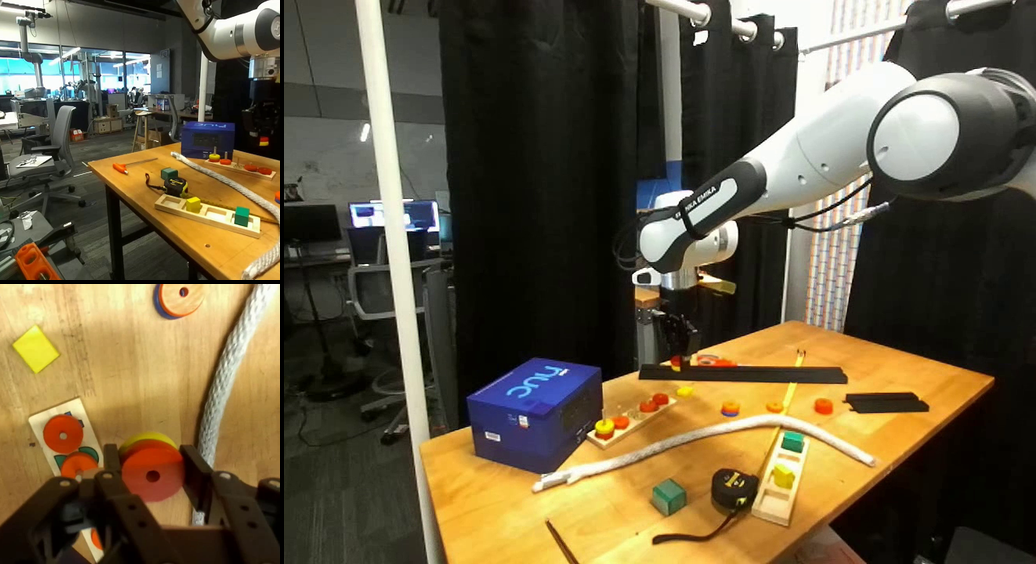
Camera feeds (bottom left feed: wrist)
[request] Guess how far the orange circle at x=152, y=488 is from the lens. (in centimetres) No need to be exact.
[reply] Roughly 15 cm
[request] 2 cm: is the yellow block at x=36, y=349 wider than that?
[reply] Yes
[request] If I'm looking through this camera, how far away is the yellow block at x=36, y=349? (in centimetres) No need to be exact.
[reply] Roughly 25 cm
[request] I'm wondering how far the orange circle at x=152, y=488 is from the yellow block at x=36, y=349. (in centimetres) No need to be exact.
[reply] Roughly 17 cm
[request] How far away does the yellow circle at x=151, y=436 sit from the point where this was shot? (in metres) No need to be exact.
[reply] Roughly 0.16 m
